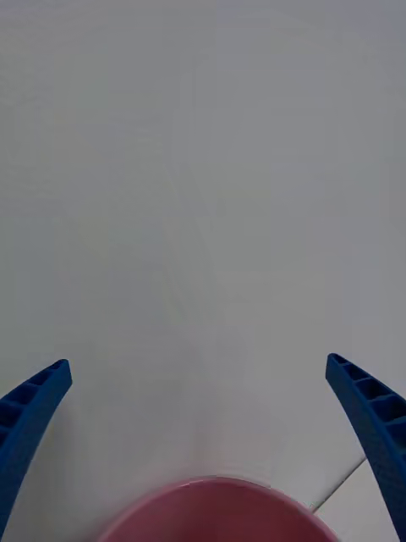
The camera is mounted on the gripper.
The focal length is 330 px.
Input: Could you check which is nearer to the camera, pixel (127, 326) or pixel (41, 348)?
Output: Pixel (41, 348).
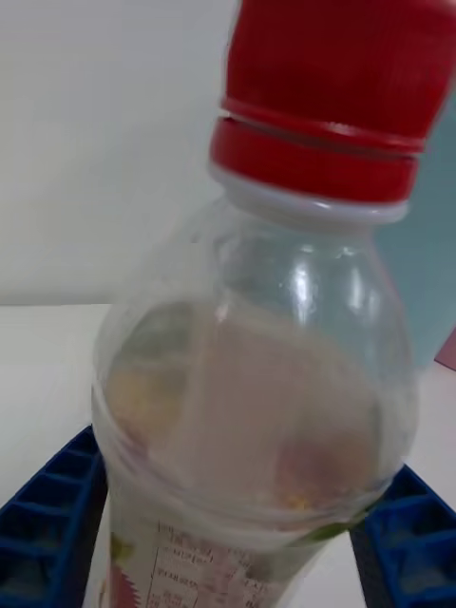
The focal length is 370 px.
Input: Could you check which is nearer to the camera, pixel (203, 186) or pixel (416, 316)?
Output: Pixel (416, 316).
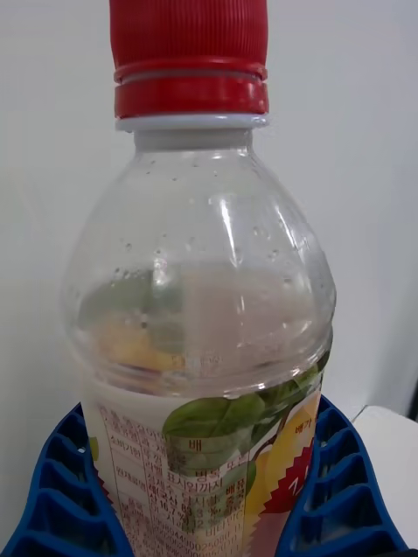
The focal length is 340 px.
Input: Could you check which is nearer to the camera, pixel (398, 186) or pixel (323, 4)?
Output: Pixel (323, 4).
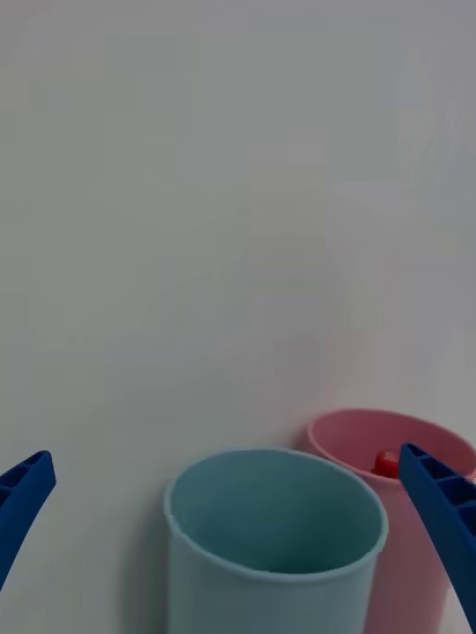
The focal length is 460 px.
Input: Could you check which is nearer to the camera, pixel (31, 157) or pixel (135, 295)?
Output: Pixel (31, 157).
